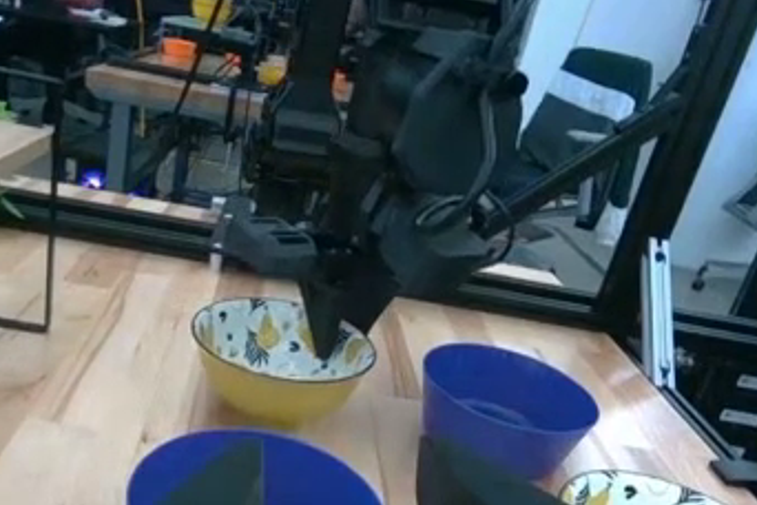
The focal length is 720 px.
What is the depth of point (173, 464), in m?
0.367
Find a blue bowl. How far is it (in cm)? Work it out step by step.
Location: (521, 388)
Edge pixels: (426, 372), (579, 442)
Size in pixels = sqrt((579 - 426)^2 + (442 - 372)^2) = 168 px
Physical size ≈ 12.1 cm
Distance from the camera = focal length * physical size / size in pixels = 720 * 12.1 / 168 = 51.9 cm
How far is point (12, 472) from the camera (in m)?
0.396
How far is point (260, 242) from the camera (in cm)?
43.1
